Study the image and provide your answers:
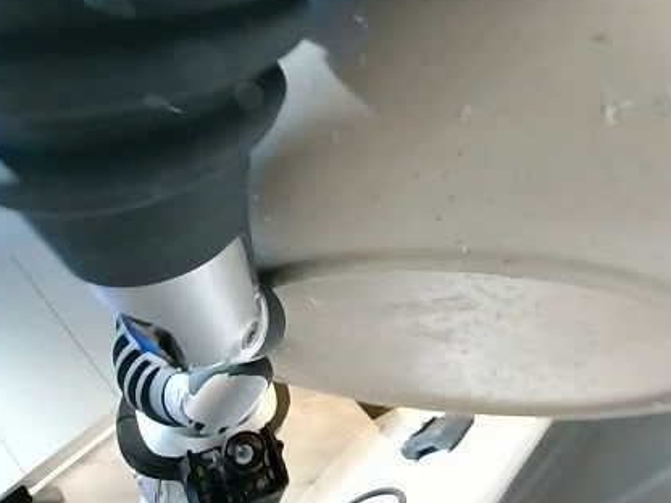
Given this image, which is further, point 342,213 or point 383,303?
point 383,303

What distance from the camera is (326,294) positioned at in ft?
0.541

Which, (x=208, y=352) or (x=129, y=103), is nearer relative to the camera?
(x=129, y=103)

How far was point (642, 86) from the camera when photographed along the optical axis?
0.092m

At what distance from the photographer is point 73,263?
0.090m

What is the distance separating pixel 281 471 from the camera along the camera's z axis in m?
0.321

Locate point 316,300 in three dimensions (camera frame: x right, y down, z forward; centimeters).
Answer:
(-0.6, 1.6, 16.8)

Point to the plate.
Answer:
[571, 192]

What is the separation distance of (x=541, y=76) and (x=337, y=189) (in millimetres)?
50

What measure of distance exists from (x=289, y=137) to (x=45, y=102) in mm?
62

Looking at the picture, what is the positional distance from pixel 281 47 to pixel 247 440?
30.1 cm

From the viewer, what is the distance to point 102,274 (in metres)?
0.092

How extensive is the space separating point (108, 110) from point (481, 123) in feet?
0.231

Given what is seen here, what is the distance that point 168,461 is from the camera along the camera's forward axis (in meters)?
0.338

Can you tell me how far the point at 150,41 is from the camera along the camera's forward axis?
0.182 ft

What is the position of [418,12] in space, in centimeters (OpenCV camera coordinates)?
(1.5, -4.4, 9.1)

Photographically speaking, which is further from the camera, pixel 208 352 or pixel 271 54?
pixel 208 352

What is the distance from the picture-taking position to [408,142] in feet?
0.353
